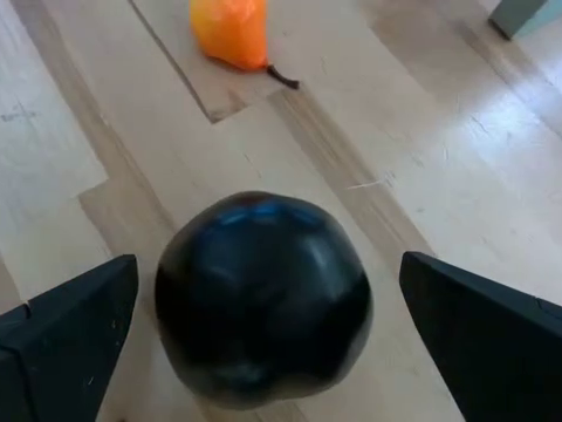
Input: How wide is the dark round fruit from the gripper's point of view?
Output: 5.5 cm
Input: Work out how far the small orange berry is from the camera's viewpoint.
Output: 14.1 cm
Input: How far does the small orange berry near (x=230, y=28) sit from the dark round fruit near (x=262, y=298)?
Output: 10.4 cm
